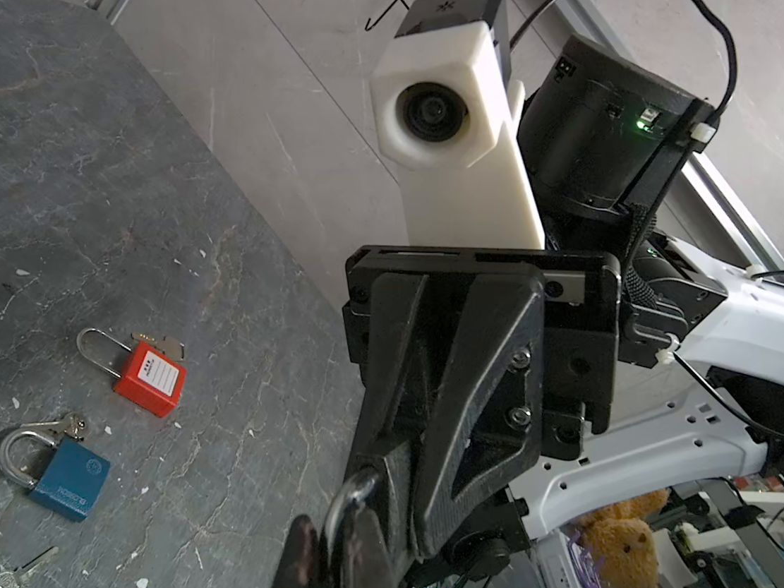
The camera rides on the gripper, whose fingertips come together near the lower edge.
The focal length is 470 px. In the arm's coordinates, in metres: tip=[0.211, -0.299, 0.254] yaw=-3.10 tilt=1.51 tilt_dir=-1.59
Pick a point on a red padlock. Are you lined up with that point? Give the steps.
Red padlock: at (149, 382)
Spot straight below the gripper: (331, 550)
Error right in the picture ≈ 0.008 m (as if seen from straight overhead; perspective puts the point's pixel left of the landing spot)
Error up in the picture ≈ 0.221 m
Picture right, in the arm's axes = (cos(yaw), sin(yaw)) = (cos(-3.10), sin(-3.10)) = (-0.999, -0.042)
Picture up, in the arm's axes = (-sin(yaw), cos(yaw)) = (0.042, -0.999)
Move = error right · picture right + error up · picture up = 0.008 · (-0.999, -0.042) + 0.221 · (0.042, -0.999) = (0.001, -0.221) m
Goal = tip + move = (0.211, -0.299) + (0.001, -0.221) = (0.212, -0.520) m
Length of the move = √(0.001² + (-0.221)²) = 0.221 m
Lined up (within 0.02 m)? 0.221 ≥ 0.02, so no
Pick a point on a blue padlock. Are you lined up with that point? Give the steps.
Blue padlock: at (70, 485)
Spot straight below the gripper: (331, 550)
Error right in the picture ≈ -0.009 m
Error up in the picture ≈ 0.131 m
Picture right, in the arm's axes = (cos(yaw), sin(yaw)) = (cos(-3.10), sin(-3.10)) = (-0.999, -0.042)
Picture up, in the arm's axes = (-sin(yaw), cos(yaw)) = (0.042, -0.999)
Move = error right · picture right + error up · picture up = -0.009 · (-0.999, -0.042) + 0.131 · (0.042, -0.999) = (0.014, -0.130) m
Goal = tip + move = (0.211, -0.299) + (0.014, -0.130) = (0.225, -0.429) m
Length of the move = √(0.014² + (-0.130)²) = 0.131 m
Lined up (within 0.02 m)? 0.131 ≥ 0.02, so no
